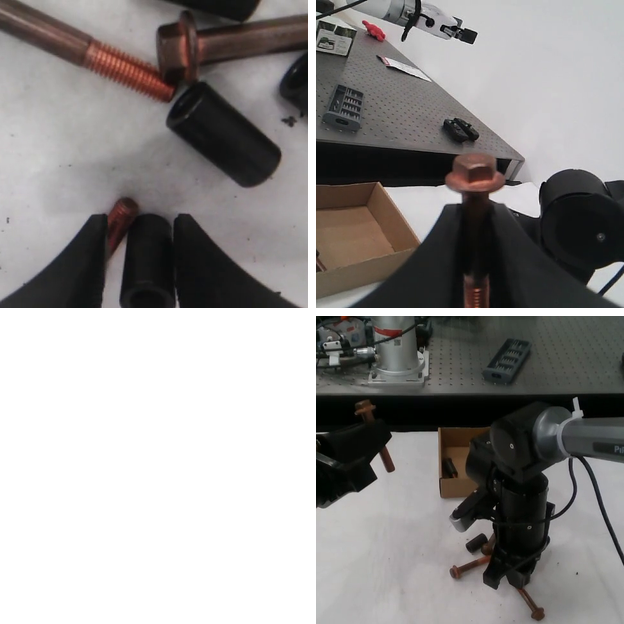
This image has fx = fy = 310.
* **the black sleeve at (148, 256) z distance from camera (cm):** 10.5
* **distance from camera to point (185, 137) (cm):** 9.7
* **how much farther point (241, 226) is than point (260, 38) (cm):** 4.6
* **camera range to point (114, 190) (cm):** 12.1
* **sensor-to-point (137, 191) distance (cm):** 12.2
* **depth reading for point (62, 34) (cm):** 8.5
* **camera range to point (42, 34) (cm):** 8.4
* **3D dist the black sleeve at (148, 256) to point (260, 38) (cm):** 7.4
